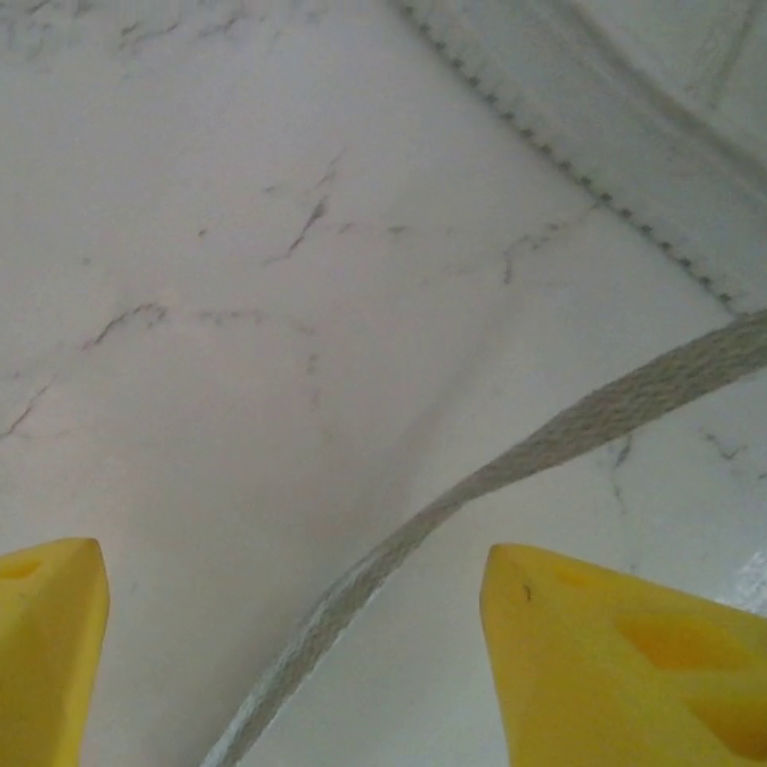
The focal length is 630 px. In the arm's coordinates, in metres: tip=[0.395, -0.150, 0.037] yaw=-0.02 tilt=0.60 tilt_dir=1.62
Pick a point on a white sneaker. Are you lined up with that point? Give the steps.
White sneaker: at (667, 103)
Going straight down, the gripper lands at: (303, 546)
Offset right in the image ≈ 0.055 m
Offset up in the image ≈ 0.071 m
Image right, in the arm's axes = (cos(yaw), sin(yaw)) = (cos(-0.02), sin(-0.02)) = (1.000, -0.020)
Image up, in the arm's axes = (-sin(yaw), cos(yaw)) = (0.020, 1.000)
Move = offset right × image right + offset up × image up = 0.055 × (1.000, -0.020) + 0.071 × (0.020, 1.000) = (0.056, 0.070) m
New position = tip + move = (0.395, -0.150) + (0.056, 0.070) = (0.451, -0.080) m
Length of the move = √(0.056² + 0.070²) = 0.090 m
Lined up (within 0.02 m)? 0.090 ≥ 0.02, so no
